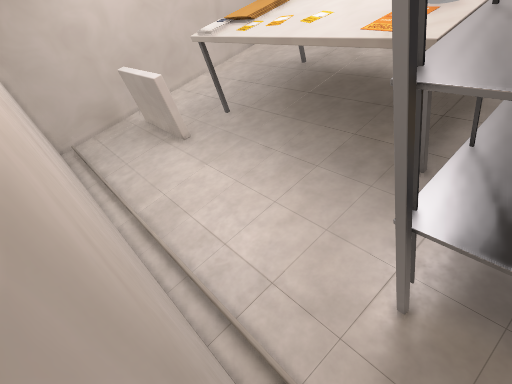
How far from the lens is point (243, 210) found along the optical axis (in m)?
1.969

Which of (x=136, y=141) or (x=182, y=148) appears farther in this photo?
(x=136, y=141)

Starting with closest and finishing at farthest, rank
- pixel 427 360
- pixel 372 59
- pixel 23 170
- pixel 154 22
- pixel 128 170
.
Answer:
pixel 23 170, pixel 427 360, pixel 128 170, pixel 372 59, pixel 154 22

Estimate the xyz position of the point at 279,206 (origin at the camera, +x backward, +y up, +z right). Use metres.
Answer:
(-1.903, -0.087, 0.140)

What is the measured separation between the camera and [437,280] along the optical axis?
1.303m

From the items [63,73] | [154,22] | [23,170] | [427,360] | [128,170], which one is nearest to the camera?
[23,170]

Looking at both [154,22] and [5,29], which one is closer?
[5,29]

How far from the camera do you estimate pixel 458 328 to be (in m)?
1.152

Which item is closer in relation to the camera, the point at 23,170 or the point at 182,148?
the point at 23,170

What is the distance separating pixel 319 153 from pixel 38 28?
2.951 m

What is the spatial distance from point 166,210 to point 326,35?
1.470m

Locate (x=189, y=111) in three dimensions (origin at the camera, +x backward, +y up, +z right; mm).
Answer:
(-3417, 864, -714)

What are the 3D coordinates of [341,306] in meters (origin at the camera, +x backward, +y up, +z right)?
(-1.337, -0.481, 0.359)

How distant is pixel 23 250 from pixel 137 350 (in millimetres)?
109

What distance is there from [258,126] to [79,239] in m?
2.455

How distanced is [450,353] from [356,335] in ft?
1.026

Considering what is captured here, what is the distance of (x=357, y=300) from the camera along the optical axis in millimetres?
1337

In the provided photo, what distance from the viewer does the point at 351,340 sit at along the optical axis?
4.021ft

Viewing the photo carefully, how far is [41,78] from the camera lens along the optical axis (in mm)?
3185

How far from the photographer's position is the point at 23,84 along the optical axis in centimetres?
311.2

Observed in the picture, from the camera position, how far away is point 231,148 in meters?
2.577

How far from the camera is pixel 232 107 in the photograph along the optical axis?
3173 mm

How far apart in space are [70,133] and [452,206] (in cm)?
373.3
